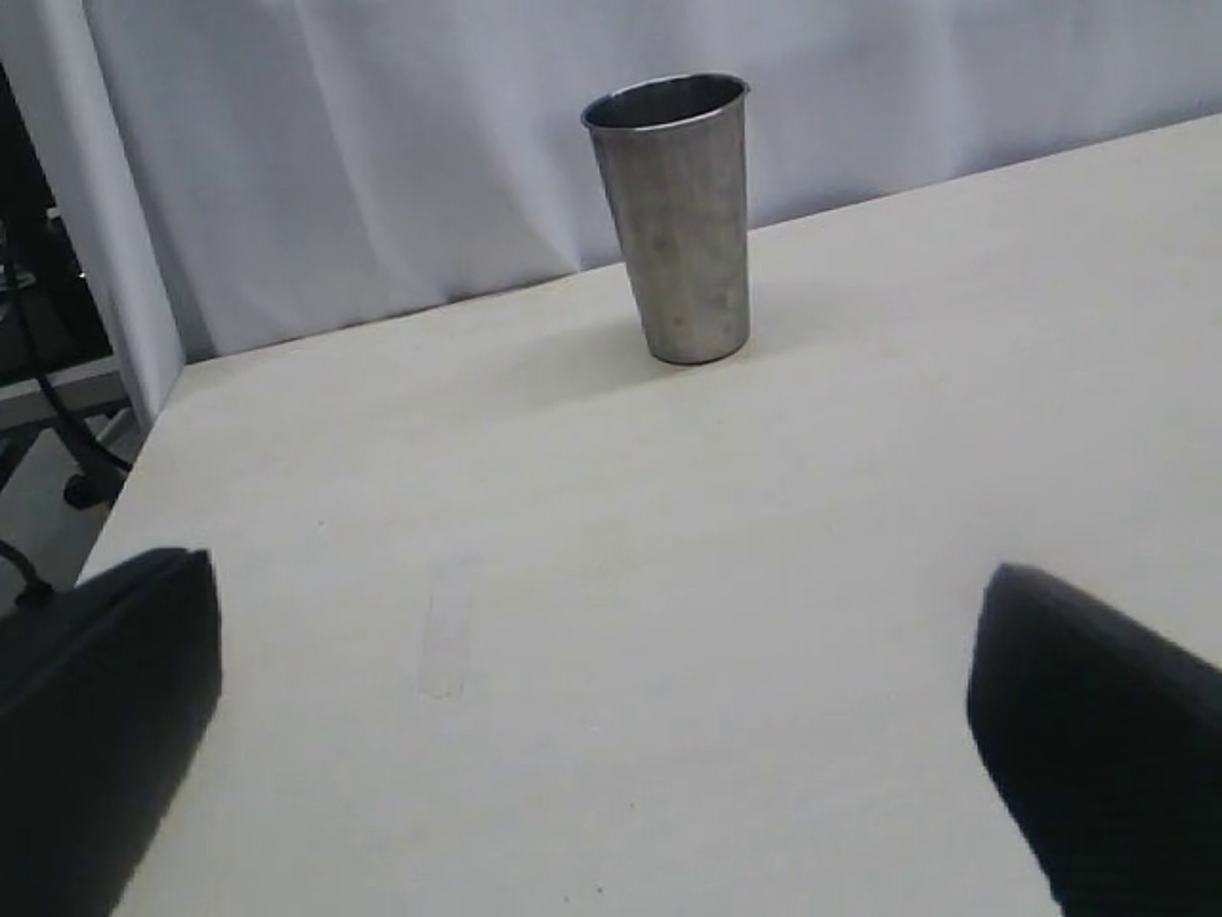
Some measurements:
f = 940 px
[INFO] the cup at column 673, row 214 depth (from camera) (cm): 50
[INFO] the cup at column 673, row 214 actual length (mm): 165
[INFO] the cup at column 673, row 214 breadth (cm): 7
